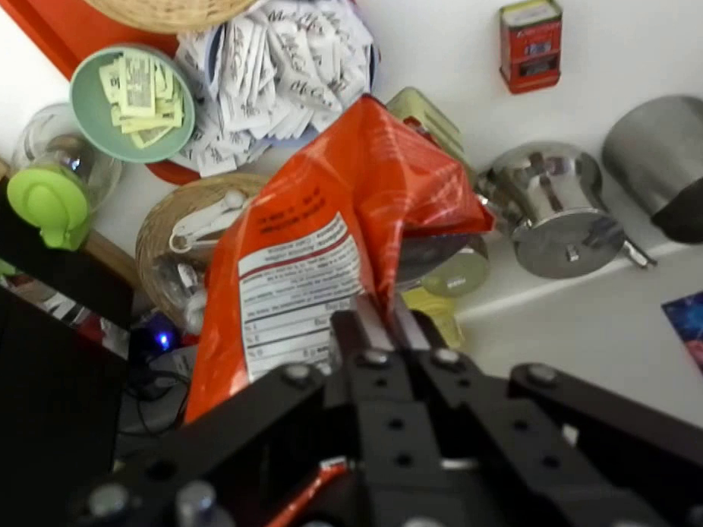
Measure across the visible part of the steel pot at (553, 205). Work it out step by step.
Real size ≈ 14.7 cm
Opposite edges: (520, 146), (592, 273)
Size in pixels = √((592 - 520)² + (273 - 146)²) = 146 px
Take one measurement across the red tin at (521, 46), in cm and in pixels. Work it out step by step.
Real size ≈ 5.1 cm
Opposite edges: (500, 47), (561, 46)
Size in pixels = √((561 - 500)² + (47 - 46)²) = 61 px
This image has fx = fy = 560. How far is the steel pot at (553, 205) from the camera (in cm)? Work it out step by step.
Distance = focal length · real size / size in pixels = 560 · 14.7 / 146 = 56.4 cm
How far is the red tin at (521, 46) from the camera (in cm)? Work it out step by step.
Distance = focal length · real size / size in pixels = 560 · 5.1 / 61 = 46.8 cm
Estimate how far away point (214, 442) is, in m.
0.099
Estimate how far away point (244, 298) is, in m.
0.185
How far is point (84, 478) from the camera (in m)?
0.551
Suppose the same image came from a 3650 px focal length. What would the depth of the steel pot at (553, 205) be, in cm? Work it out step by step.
Distance = focal length · real size / size in pixels = 3650 · 14.7 / 146 = 367.5 cm
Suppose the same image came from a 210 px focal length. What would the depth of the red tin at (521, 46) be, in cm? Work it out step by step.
Distance = focal length · real size / size in pixels = 210 · 5.1 / 61 = 17.6 cm
